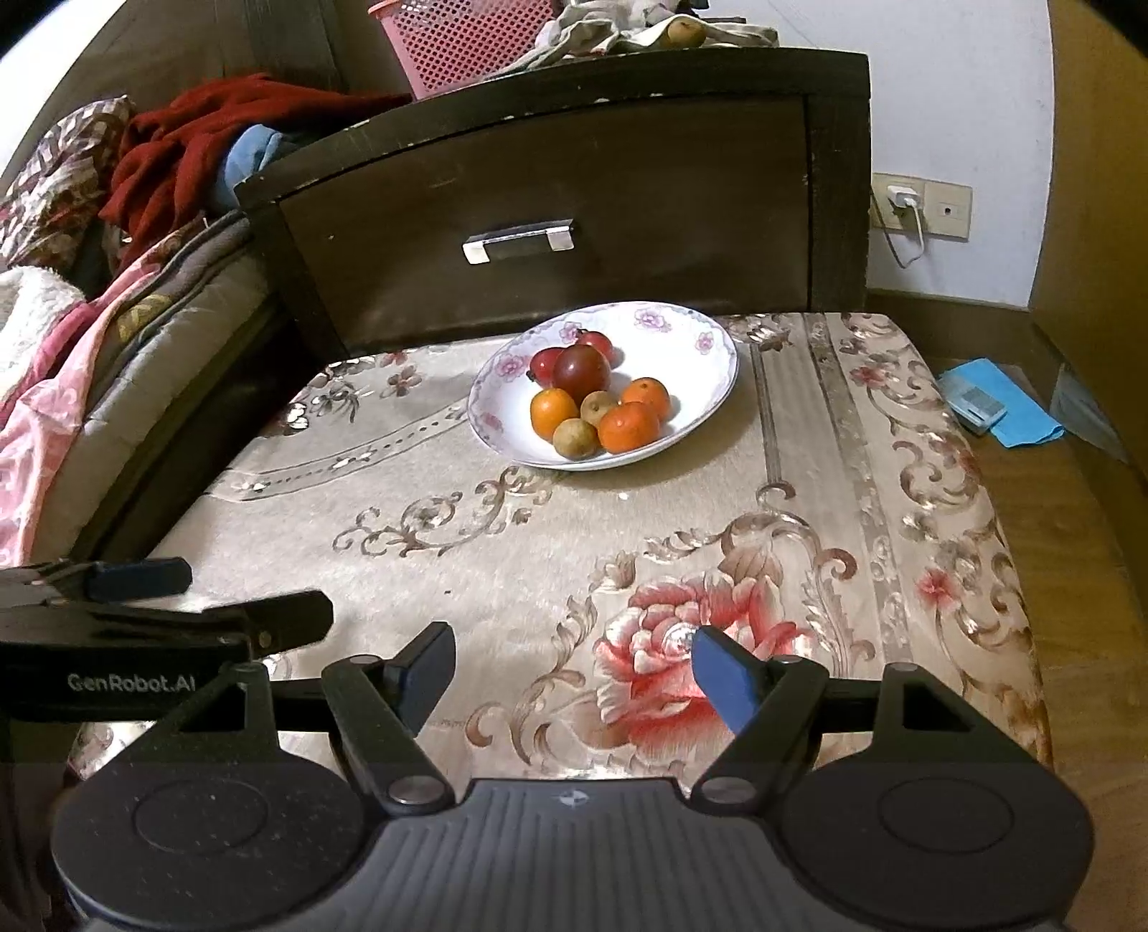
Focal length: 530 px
Estimate the width of the dark tomato @ column 580, row 370: is it above 2 centimetres? Yes or no? yes
Relative to the dark tomato @ column 580, row 370, where is the white flowered plate @ column 675, row 344 along the camera's left/right, up/down and forward/back axes? Use centimeters. Count right and down and forward as positive. (7.0, -3.1, 3.7)
